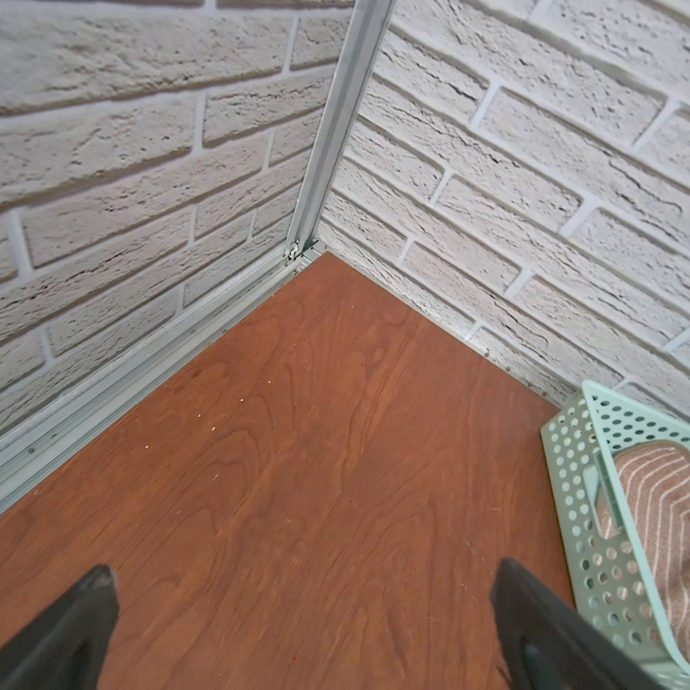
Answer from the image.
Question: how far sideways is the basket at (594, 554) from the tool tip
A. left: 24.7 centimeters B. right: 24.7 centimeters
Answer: B.

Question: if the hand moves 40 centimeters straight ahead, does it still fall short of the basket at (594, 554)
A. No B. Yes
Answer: A.

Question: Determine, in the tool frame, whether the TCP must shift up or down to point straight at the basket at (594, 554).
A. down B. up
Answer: A.

